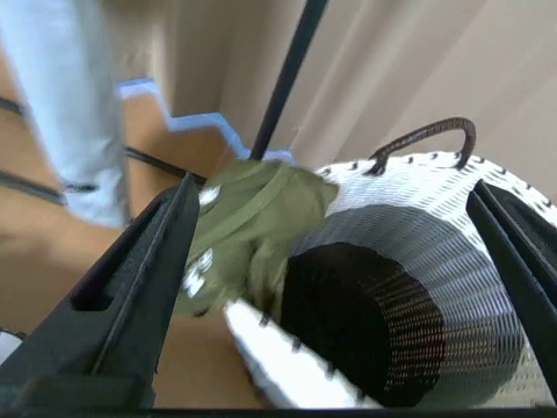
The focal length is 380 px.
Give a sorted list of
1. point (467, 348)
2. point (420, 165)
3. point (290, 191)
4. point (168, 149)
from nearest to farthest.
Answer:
point (290, 191)
point (420, 165)
point (467, 348)
point (168, 149)

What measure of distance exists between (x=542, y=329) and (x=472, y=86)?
0.749 metres

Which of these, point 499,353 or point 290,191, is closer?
point 290,191

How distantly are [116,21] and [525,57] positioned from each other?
0.775 meters

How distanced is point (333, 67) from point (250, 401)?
26.19 inches

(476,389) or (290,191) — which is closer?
(290,191)

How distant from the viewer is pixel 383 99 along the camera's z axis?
0.800 metres

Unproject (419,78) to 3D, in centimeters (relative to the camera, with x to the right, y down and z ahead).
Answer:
(28.4, -26.1, 73.6)

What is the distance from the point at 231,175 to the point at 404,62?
531mm

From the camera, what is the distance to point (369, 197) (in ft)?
1.670

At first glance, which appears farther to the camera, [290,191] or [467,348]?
[467,348]

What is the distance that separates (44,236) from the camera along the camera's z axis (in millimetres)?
703

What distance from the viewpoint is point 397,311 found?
0.755 metres

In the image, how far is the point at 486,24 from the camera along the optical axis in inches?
24.13

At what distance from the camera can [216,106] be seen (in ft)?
3.120

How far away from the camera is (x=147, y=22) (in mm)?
776

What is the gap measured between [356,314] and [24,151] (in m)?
0.724

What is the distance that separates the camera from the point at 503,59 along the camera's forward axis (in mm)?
660

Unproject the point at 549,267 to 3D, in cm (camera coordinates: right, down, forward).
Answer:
(7.1, 1.5, 9.2)

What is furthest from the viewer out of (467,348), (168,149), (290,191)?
(168,149)

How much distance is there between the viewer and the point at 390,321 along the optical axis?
77.5 centimetres

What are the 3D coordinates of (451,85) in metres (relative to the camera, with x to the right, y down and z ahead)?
(0.350, -0.248, 0.732)

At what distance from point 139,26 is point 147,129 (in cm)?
22.5
